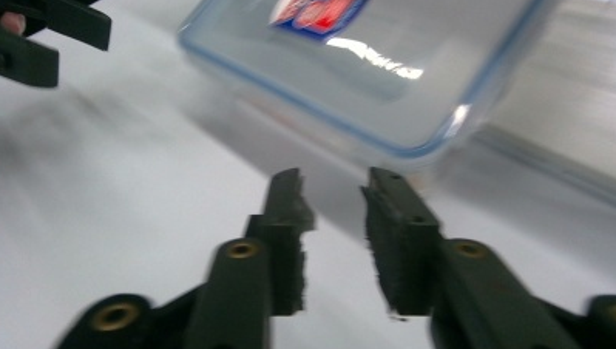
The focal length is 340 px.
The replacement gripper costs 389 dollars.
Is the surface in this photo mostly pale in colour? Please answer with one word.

Yes

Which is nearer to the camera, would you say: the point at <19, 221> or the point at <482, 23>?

The point at <482, 23>.

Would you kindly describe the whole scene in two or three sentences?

A see-through container with a blue rim sits on a pale surface, and a small red and blue item is visible in it near the top of the view. Two dark gripper fingers reach in from the bottom, and another dark gripper-like part appears at the upper left. The picture is somewhat blurry.

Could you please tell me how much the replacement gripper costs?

389 dollars

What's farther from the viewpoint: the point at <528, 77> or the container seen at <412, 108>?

The point at <528, 77>.

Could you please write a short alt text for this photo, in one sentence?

Dark gripper fingers point toward a clear container with a blue rim on a white surface.

